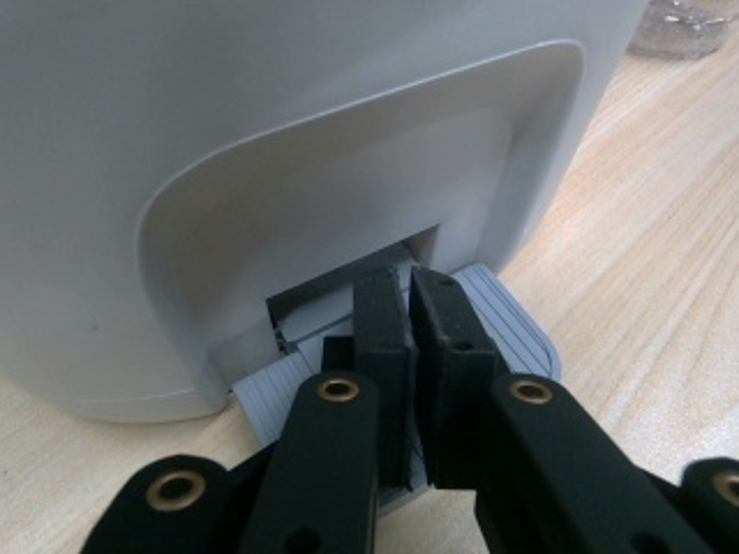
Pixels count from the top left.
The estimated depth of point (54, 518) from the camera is 10cm.
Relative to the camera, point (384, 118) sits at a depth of 7cm.
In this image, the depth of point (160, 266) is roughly 7cm.
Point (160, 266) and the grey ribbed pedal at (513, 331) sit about 7cm from each other.
